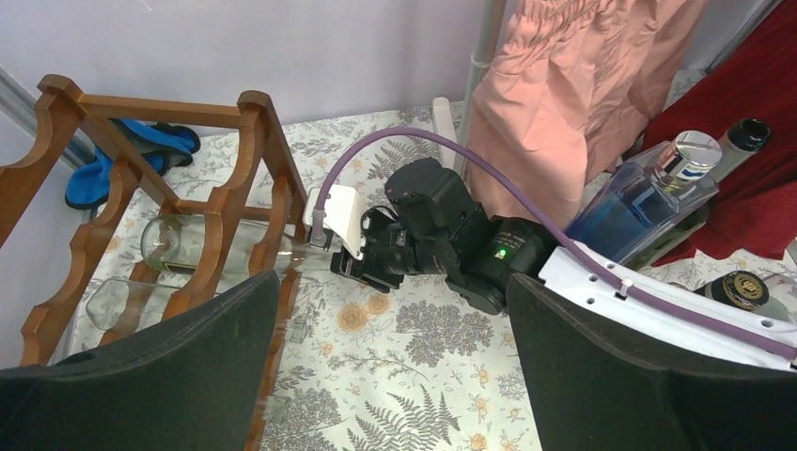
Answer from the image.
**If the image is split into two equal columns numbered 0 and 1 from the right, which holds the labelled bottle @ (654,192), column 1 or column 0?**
Column 0.

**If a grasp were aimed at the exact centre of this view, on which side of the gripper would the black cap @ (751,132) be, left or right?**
Right.

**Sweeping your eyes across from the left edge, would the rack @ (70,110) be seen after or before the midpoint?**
Before.

